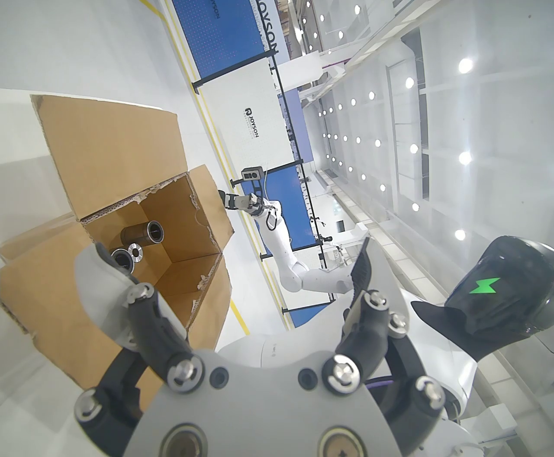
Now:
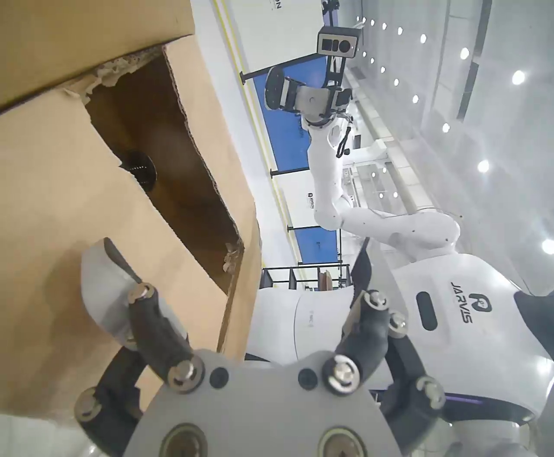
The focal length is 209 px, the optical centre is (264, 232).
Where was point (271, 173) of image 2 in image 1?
[260, 256]
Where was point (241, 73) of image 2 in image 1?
[231, 180]
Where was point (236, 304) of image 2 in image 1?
[203, 305]
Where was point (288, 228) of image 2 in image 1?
[283, 310]
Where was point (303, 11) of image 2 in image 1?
[278, 138]
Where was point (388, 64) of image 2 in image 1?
[354, 164]
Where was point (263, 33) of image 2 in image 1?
[250, 153]
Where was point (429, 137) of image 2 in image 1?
[404, 216]
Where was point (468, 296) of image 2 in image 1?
hidden
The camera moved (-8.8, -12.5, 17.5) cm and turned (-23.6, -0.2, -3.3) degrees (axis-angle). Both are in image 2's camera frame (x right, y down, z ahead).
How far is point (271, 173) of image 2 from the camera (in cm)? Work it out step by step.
Match in image 1: (260, 256)
Lens distortion: small
With the camera's turn undone = (260, 256) rotated by (23.6, 0.2, 3.3) degrees = (262, 168)
Disparity in x = 262 − 271 = -9 px, too small to triangulate
Depth ≈ 342.2 cm
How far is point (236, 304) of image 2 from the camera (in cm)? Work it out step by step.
Match in image 1: (203, 305)
Lens distortion: small
With the camera's turn undone = (203, 305) rotated by (23.6, 0.2, 3.3) degrees = (205, 213)
Disparity in y = 213 − 304 = -91 px
Pixels from centre = 213 − 232 = -19 px
Depth = (focal length × move down − pixels from centre × move ahead) / disparity = (209 × (-12.5) − (-19) × 17.5) / (-91) = (-2612.5 − (-332.5)) / (-91) = -2280 / (-91) = 25.1 cm
